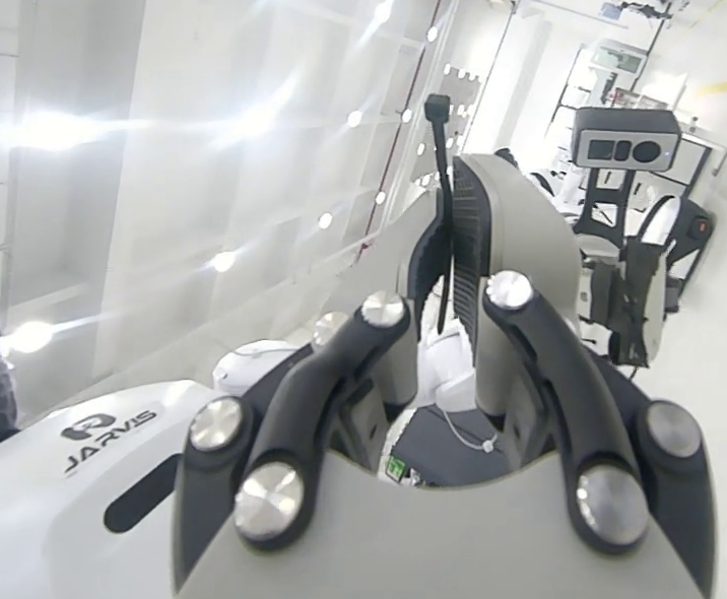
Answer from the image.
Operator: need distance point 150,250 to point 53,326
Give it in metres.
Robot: 1.158
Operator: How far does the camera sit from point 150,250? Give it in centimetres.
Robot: 580.8
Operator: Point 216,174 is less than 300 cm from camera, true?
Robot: no
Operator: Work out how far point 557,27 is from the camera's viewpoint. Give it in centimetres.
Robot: 659.5
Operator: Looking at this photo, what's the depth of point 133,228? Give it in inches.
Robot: 216.1
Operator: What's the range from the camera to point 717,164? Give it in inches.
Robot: 106.9
